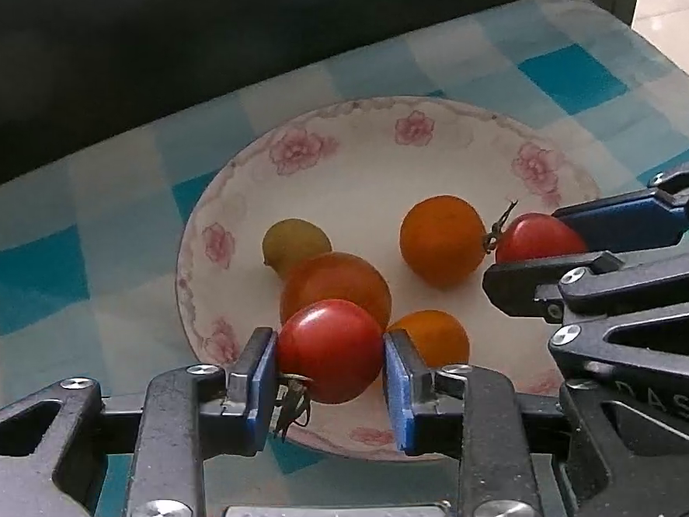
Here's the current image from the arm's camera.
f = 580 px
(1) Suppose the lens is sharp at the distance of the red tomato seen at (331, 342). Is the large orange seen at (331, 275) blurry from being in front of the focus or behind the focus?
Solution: Behind the focus.
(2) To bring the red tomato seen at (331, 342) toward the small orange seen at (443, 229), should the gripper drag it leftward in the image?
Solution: No.
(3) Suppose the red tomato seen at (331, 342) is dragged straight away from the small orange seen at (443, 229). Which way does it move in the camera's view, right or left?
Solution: Left.
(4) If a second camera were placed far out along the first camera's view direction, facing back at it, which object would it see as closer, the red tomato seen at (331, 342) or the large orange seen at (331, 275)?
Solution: The large orange.
